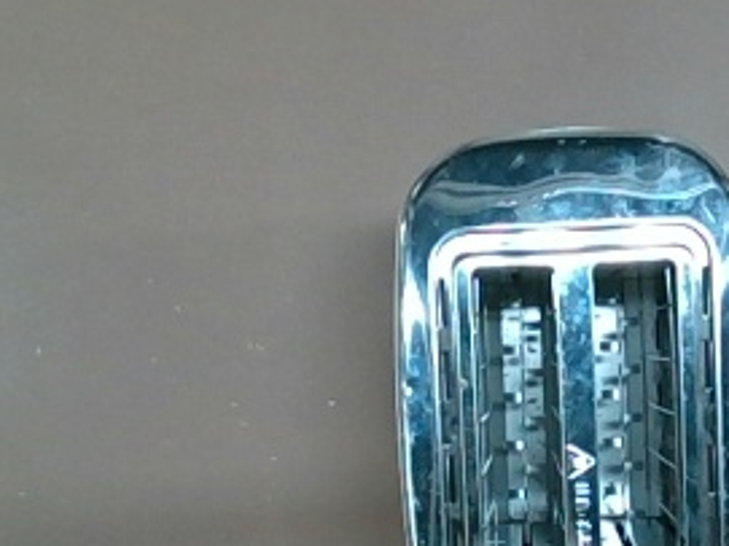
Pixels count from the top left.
Estimate the camera's range to pixel x=189, y=453. In centimeters, please.
64.9
Has pixel x=633, y=33 got more than 30 cm of space between it and the camera? Answer yes or no.
yes
Give the 3D distance separating pixel x=79, y=98 and pixel x=671, y=127. In centimeters, please.
35.6
